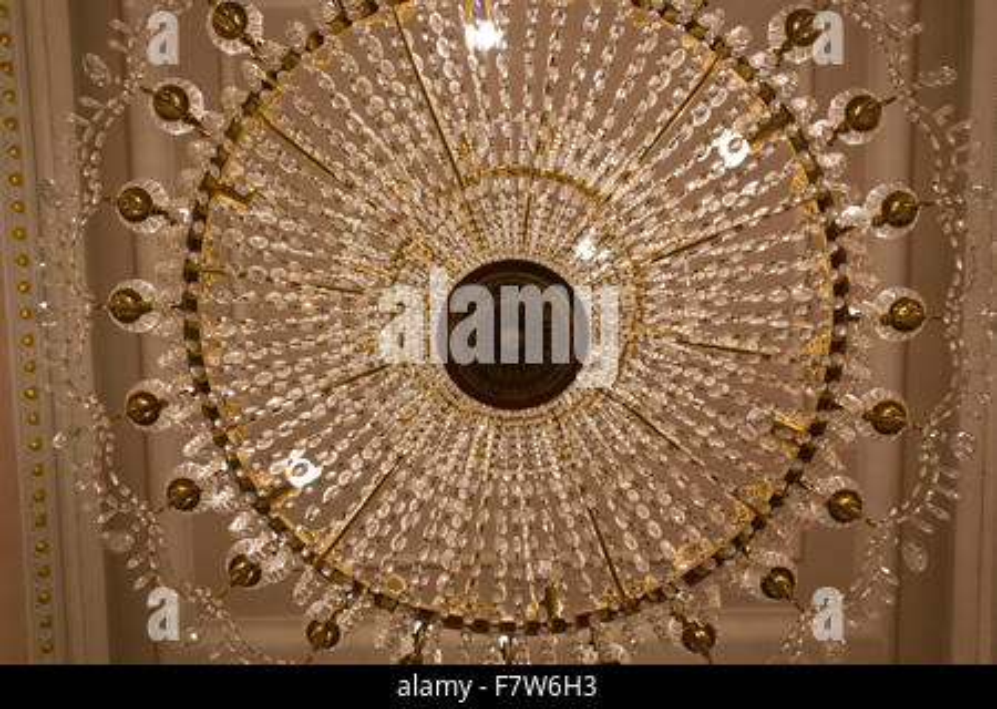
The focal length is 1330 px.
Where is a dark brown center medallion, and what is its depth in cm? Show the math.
Pixel: (517, 335)
Opposite edges: (504, 408), (537, 264)
Span in the image = √((537 − 504)² + (408 − 264)²) = 148 px
Actual span ≈ 28.0 cm
Distance from the camera = focal length × actual span / span in the image = 1330 × 28.0 / 148 = 251.6 cm
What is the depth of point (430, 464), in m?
2.60
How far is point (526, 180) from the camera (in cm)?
250.7
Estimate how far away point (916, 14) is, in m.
3.28
